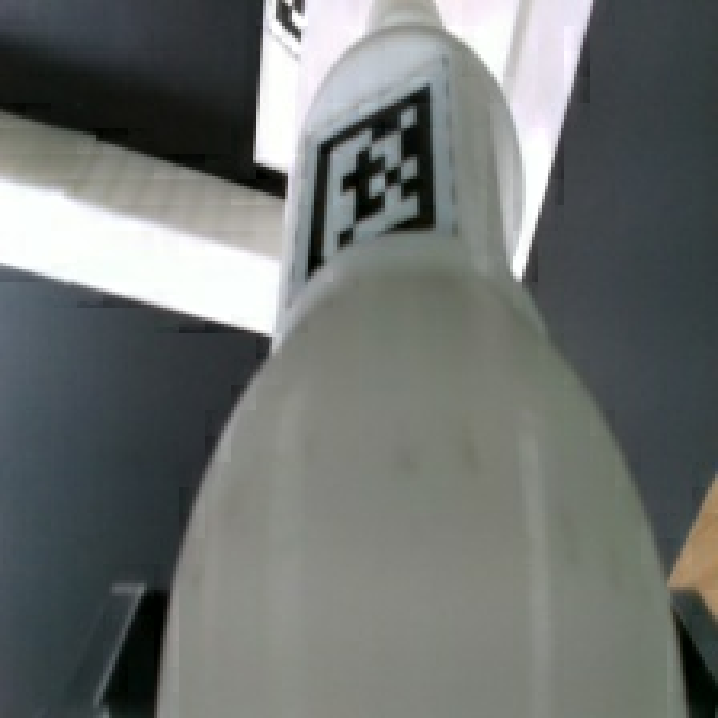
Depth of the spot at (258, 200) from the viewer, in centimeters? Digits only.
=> 20.5
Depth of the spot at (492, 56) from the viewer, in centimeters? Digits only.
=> 17.8
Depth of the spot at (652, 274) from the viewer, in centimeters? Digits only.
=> 23.6
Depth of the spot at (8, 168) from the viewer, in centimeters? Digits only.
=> 18.0
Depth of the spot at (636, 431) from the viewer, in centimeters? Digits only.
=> 26.6
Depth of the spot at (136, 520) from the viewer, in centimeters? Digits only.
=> 27.4
